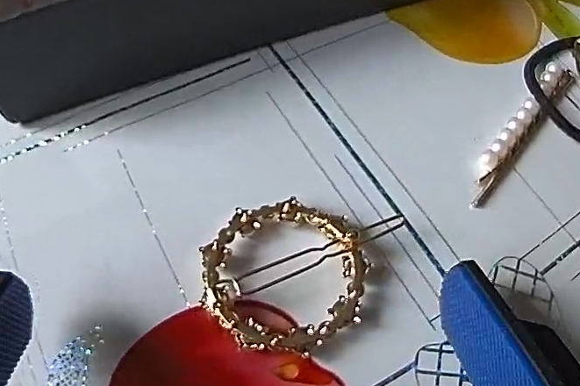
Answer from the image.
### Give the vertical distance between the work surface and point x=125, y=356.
0.0 cm.

